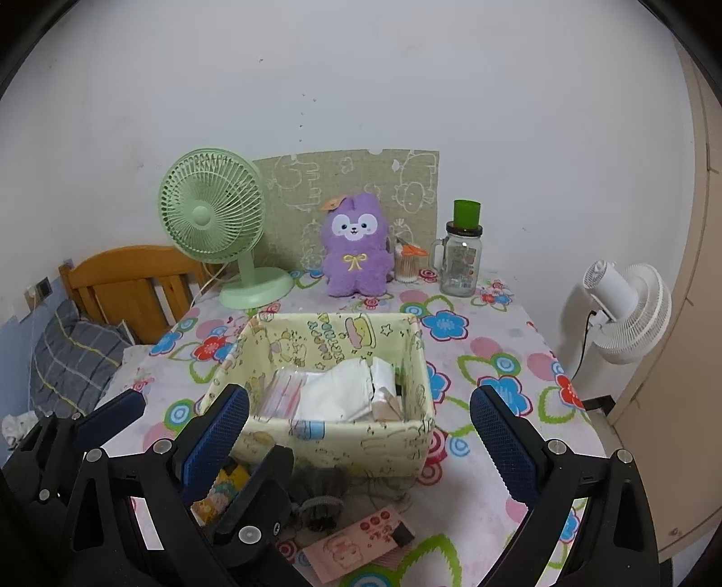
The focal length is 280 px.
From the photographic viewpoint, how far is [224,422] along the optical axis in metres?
0.086

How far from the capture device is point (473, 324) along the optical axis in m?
0.449

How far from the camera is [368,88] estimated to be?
45.0 cm

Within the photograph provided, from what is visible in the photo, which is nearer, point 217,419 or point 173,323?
point 217,419

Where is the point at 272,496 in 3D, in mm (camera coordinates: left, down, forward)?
(29, 63, 75)

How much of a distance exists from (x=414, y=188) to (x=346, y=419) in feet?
1.656

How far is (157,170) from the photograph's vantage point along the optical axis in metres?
0.540

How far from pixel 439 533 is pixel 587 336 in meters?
0.657

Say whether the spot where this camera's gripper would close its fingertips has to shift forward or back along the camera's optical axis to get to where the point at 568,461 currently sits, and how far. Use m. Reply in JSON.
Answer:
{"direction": "back", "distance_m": 0.076}

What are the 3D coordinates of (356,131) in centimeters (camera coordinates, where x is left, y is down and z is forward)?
(0.5, -38.0, 50.6)

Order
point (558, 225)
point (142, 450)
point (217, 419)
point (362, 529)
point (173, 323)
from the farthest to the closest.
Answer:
point (173, 323)
point (558, 225)
point (142, 450)
point (362, 529)
point (217, 419)

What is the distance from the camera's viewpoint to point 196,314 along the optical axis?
52.1 cm

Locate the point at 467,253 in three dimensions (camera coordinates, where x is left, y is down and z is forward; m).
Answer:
(-0.201, -0.104, 0.481)

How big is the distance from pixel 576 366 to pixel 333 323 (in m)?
0.739

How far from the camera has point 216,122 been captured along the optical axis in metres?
0.488

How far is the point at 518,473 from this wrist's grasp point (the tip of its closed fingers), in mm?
82

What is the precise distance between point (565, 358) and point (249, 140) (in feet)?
3.813

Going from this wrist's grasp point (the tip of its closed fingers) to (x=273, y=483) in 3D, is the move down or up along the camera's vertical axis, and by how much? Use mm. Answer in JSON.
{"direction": "down", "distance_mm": 23}

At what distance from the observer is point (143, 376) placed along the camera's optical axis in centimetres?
35.5

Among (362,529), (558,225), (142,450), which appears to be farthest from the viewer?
(558,225)

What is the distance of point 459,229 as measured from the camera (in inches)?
18.37

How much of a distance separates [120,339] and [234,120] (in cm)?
81.1

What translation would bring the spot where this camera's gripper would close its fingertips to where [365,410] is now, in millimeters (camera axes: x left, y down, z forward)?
(-5, 57, 118)

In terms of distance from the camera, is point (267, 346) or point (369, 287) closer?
point (267, 346)

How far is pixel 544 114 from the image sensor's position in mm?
421

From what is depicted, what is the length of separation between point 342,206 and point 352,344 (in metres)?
0.343

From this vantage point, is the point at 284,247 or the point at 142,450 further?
the point at 284,247
